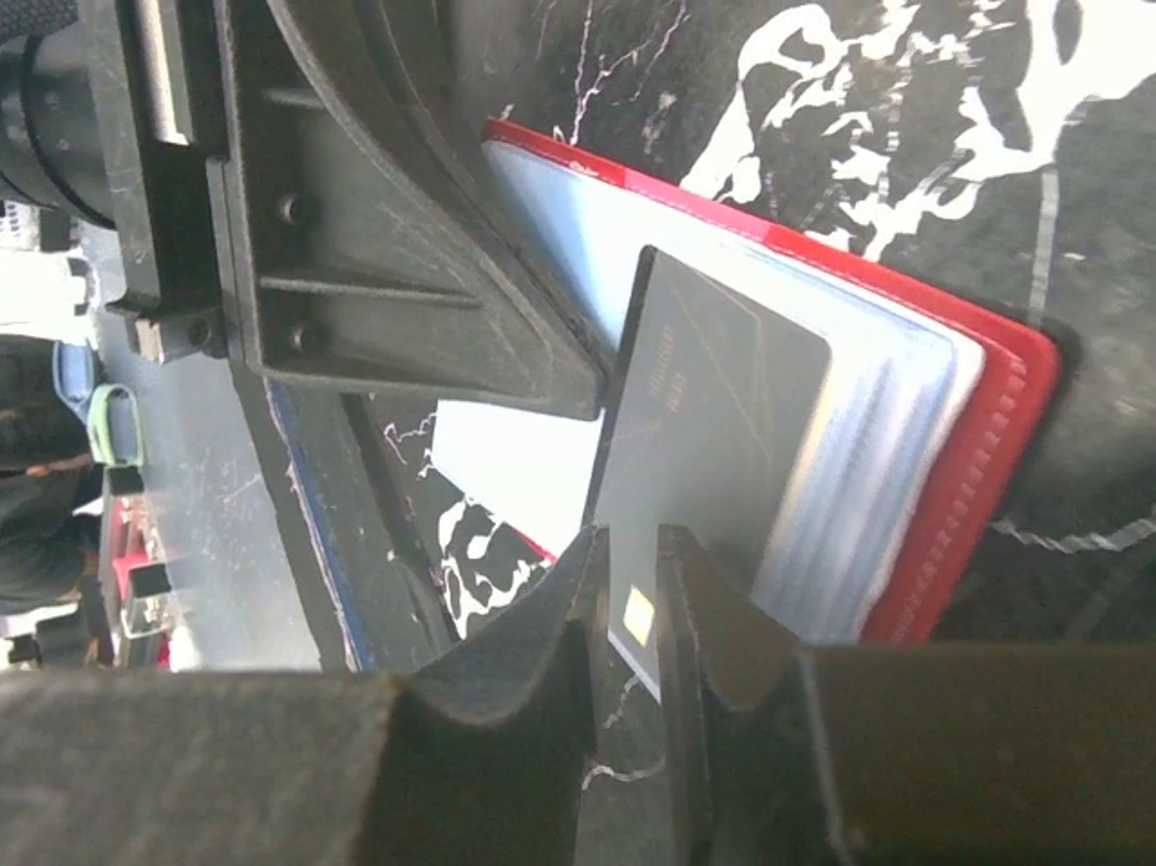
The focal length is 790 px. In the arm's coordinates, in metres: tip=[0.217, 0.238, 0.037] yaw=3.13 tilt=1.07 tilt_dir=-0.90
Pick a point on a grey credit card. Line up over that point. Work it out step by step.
Grey credit card: at (722, 364)
Spot straight below the gripper: (726, 518)
Offset right in the image ≈ 0.011 m
Offset up in the image ≈ 0.033 m
Image right, in the arm's axes = (cos(yaw), sin(yaw)) = (cos(3.13), sin(3.13)) = (-1.000, 0.012)
Image up, in the arm's axes = (-sin(yaw), cos(yaw)) = (-0.012, -1.000)
Move = offset right * image right + offset up * image up = 0.011 * (-1.000, 0.012) + 0.033 * (-0.012, -1.000) = (-0.011, -0.033) m
Target = tip + move = (0.217, 0.238) + (-0.011, -0.033) = (0.206, 0.205) m
Distance to move = sqrt((-0.011)^2 + (-0.033)^2) = 0.035 m
Lined up to begin with (within 0.02 m)? 0.035 >= 0.02, so no
